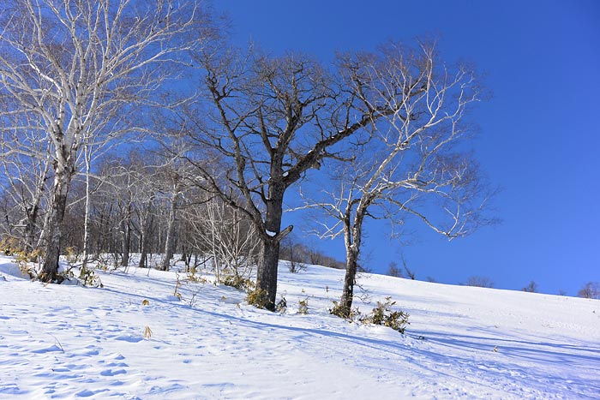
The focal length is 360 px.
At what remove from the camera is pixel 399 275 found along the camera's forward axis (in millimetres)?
49844

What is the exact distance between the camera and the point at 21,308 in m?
4.74

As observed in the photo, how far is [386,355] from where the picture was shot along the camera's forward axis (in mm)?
5570

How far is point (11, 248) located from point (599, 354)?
56.7 ft

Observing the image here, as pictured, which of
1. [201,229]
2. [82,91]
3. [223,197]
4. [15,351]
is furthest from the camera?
[201,229]

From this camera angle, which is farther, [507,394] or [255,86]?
[255,86]

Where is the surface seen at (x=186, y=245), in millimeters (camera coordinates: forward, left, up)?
(29109, 9158, -3663)

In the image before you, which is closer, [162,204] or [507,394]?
[507,394]

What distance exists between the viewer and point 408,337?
27.1 ft

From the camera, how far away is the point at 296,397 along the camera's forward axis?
3004 millimetres

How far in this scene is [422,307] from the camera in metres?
17.5

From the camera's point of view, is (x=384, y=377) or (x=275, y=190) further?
(x=275, y=190)

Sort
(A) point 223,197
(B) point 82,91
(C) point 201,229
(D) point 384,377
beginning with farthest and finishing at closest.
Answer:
(C) point 201,229 > (A) point 223,197 > (B) point 82,91 > (D) point 384,377

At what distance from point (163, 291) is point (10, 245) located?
5.21 meters

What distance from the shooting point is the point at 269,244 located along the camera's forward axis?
9.80m

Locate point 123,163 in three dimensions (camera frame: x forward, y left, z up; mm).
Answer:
(16781, 8228, 1713)

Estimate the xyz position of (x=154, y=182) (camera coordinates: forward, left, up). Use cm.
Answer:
(1014, 408, 48)

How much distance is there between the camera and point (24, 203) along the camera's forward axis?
45.7 ft

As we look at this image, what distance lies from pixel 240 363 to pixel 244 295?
7.82m

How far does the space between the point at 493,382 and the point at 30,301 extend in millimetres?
6791

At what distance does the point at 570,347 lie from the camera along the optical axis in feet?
36.0

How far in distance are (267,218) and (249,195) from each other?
2.71 feet

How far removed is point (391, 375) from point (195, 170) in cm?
865
